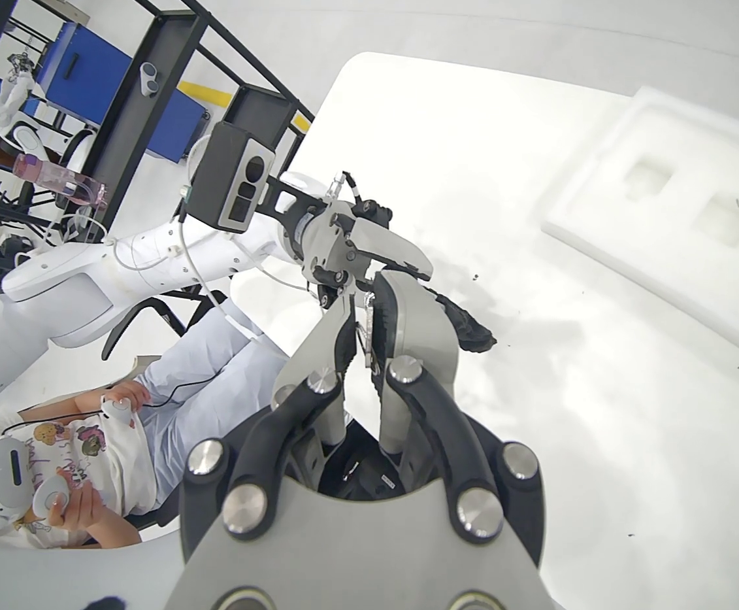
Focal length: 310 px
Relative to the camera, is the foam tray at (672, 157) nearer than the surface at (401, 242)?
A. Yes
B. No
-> B. No
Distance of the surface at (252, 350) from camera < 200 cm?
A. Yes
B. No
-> A. Yes
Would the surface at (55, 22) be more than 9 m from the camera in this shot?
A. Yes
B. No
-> B. No
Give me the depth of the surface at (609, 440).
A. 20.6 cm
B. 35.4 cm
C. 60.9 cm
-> B. 35.4 cm
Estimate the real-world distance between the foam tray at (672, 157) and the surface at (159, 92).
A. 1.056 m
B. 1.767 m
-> A. 1.056 m
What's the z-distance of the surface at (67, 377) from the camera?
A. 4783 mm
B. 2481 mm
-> B. 2481 mm
